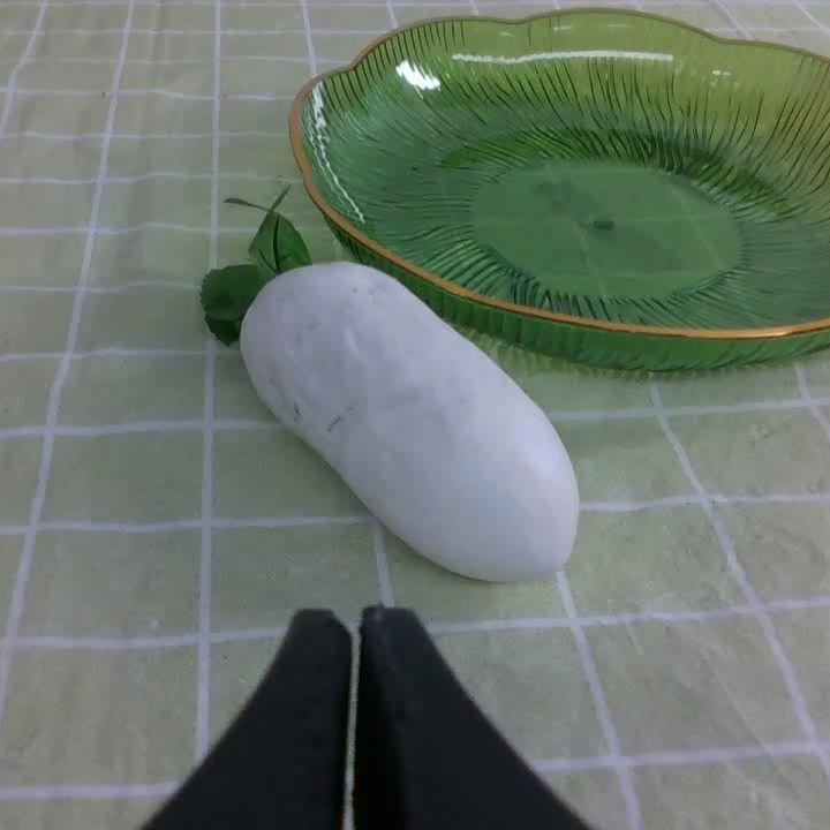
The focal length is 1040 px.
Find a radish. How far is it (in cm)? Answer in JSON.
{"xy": [407, 414], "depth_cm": 26.0}
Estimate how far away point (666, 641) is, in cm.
26.5
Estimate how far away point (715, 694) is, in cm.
25.3
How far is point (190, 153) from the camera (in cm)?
45.2
